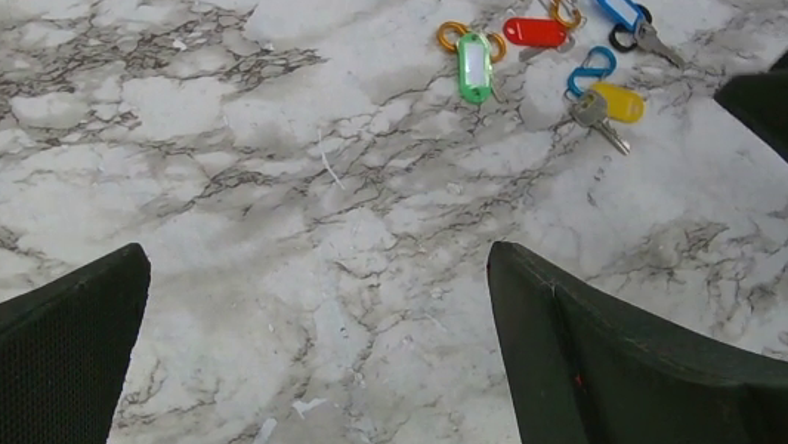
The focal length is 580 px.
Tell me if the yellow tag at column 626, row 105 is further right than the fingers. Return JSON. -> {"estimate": true}
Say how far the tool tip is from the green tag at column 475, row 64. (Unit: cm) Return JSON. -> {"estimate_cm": 28.8}
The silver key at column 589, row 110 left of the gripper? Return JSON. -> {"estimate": false}
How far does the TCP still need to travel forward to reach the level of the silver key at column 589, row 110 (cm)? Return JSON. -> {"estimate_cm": 21.7}
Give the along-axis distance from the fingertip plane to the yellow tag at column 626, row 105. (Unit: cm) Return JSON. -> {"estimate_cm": 22.6}
